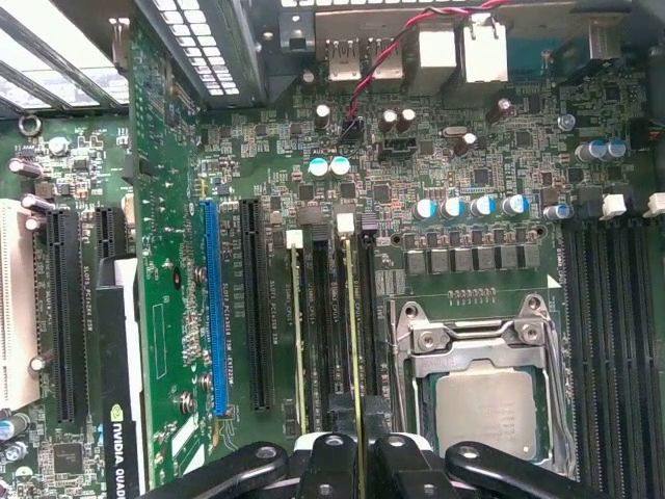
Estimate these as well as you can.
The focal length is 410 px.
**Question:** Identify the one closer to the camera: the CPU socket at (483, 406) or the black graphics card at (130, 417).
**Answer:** The black graphics card is in front.

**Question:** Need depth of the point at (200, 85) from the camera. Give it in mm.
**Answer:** Looks like 160 millimeters.

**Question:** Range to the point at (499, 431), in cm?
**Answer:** About 17.7 centimeters from the camera.

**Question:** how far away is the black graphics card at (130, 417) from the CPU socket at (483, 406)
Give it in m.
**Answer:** Estimated: 0.139 meters.

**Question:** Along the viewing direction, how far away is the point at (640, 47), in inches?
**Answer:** The depth is 7.4 inches.

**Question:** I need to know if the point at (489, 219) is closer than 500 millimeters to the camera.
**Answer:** Yes.

